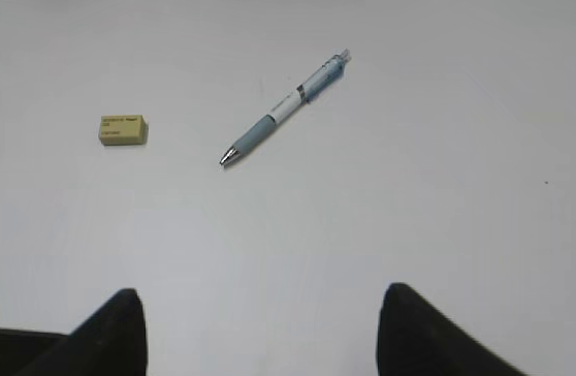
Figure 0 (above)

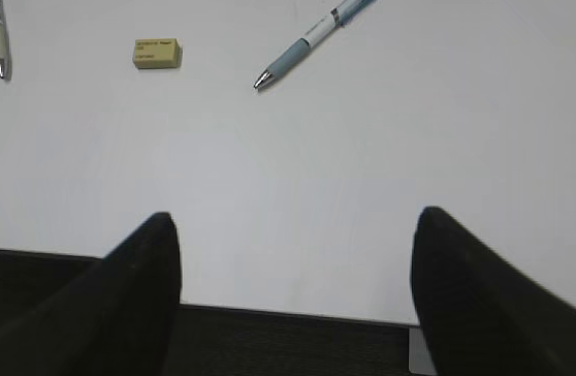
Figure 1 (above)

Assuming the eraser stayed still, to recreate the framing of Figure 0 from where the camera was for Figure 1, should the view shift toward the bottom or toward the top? toward the top
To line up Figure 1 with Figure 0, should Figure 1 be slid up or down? down
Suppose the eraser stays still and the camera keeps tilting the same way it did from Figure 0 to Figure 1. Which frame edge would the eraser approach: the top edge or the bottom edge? the top edge
